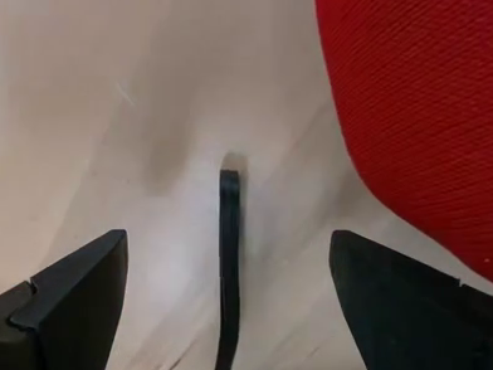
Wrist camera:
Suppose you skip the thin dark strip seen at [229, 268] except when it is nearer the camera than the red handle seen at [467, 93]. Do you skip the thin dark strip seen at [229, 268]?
yes
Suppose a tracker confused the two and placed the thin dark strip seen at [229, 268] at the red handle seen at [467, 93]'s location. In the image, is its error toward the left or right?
right
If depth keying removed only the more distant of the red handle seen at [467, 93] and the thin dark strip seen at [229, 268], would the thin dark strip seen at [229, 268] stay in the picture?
no
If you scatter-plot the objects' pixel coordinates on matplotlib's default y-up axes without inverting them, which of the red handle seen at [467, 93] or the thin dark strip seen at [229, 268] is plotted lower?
the red handle
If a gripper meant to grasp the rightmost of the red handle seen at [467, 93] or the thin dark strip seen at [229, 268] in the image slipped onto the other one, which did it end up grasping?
the thin dark strip
